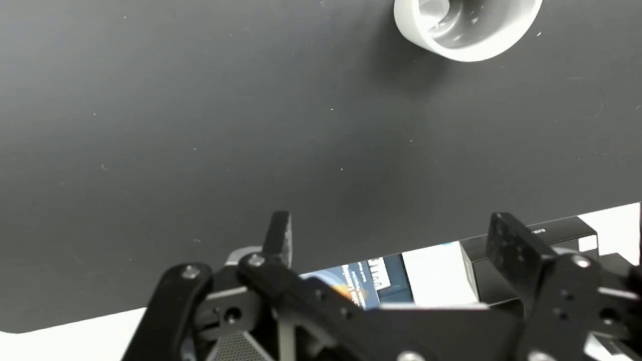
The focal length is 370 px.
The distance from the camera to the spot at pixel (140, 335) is 8.5cm.
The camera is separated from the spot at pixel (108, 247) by 47.0cm.
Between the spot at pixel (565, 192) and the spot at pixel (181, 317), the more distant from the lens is the spot at pixel (565, 192).
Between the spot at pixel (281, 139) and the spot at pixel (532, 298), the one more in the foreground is the spot at pixel (532, 298).
